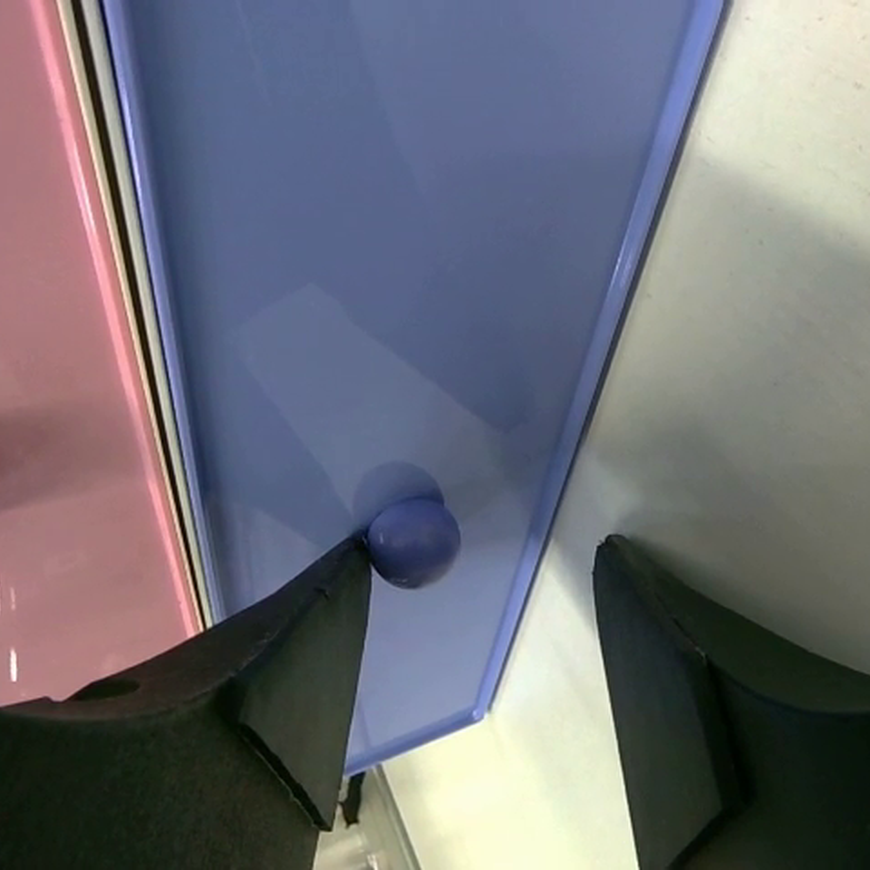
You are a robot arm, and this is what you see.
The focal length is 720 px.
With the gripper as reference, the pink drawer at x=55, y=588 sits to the left.
